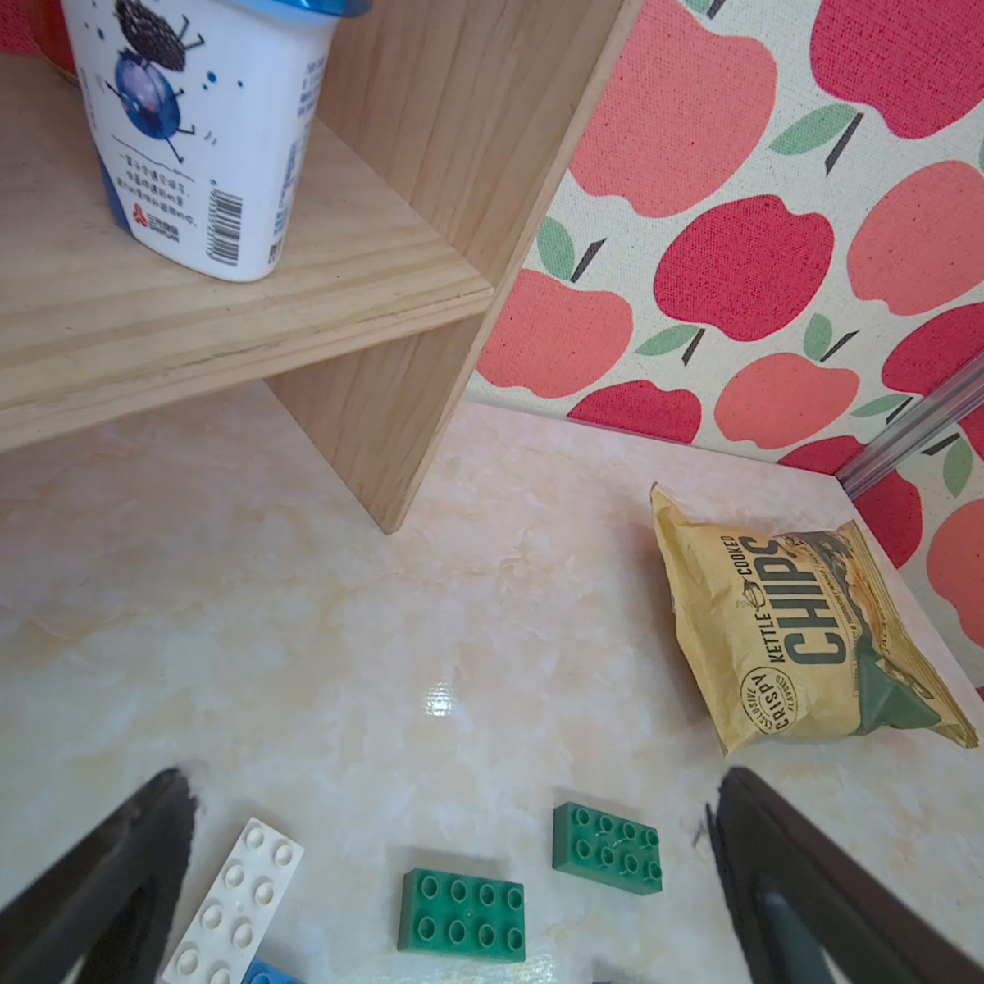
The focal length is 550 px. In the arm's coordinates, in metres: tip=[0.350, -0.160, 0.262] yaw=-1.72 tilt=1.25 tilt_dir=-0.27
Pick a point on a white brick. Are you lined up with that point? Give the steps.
White brick: at (235, 904)
Going straight down, the gripper lands at: (275, 948)
Gap right in the image ≈ -0.023 m
Gap up in the image ≈ 0.013 m
Image right, in the arm's axes = (cos(yaw), sin(yaw)) = (cos(-1.72), sin(-1.72)) = (-0.149, -0.989)
Image up, in the arm's axes = (-sin(yaw), cos(yaw)) = (0.989, -0.149)
Move = gap right · image right + gap up · image up = -0.023 · (-0.149, -0.989) + 0.013 · (0.989, -0.149) = (0.016, 0.021) m
Goal = tip + move = (0.350, -0.160) + (0.016, 0.021) = (0.366, -0.139) m
Length of the move = √(0.016² + 0.021²) = 0.026 m
Lined up (within 0.02 m)? 0.026 ≥ 0.02, so no
